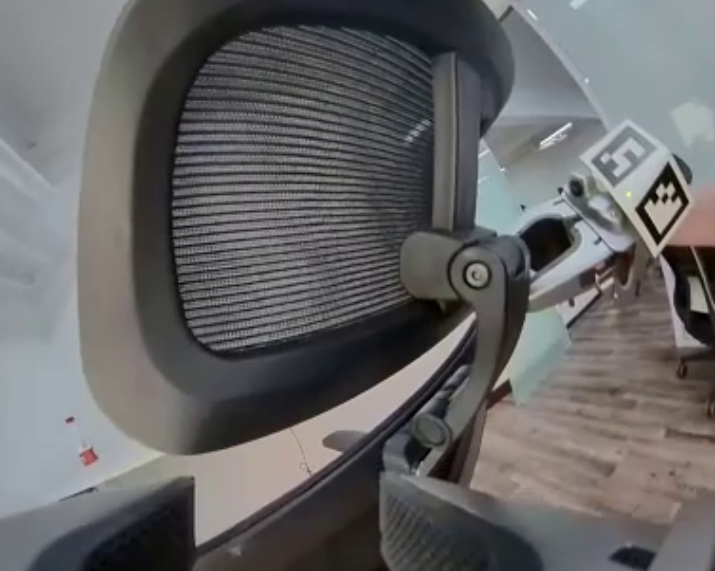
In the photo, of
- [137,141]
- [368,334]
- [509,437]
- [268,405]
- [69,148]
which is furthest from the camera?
[509,437]

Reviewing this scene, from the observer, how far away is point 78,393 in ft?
3.123

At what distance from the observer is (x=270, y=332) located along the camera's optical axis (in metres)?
0.111

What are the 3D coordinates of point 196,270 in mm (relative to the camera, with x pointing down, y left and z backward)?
(-8, 59, -97)

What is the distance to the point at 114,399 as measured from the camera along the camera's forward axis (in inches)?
3.00

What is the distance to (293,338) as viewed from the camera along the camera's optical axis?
4.51 inches

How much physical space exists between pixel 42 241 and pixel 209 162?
1684 millimetres

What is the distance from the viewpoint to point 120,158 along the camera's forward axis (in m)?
0.073

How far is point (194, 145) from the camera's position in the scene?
0.090 m

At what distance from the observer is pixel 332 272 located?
0.425 ft

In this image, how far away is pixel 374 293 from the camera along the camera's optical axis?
14.1 cm

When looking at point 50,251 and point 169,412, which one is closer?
point 169,412

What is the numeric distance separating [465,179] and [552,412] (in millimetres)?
2259

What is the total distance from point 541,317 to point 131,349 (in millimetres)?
2516

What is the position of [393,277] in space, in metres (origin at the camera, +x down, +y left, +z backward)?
(-0.004, -0.018, -0.148)

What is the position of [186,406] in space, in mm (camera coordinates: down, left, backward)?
(42, 60, -83)

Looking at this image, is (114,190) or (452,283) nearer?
(114,190)

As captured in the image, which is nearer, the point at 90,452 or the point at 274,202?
the point at 274,202

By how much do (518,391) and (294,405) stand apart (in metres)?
2.224

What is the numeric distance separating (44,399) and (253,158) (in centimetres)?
164.1

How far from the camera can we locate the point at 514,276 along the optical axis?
132 millimetres

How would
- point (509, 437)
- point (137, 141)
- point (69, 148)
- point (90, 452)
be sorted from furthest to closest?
point (509, 437) → point (69, 148) → point (90, 452) → point (137, 141)

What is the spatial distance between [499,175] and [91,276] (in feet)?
8.603
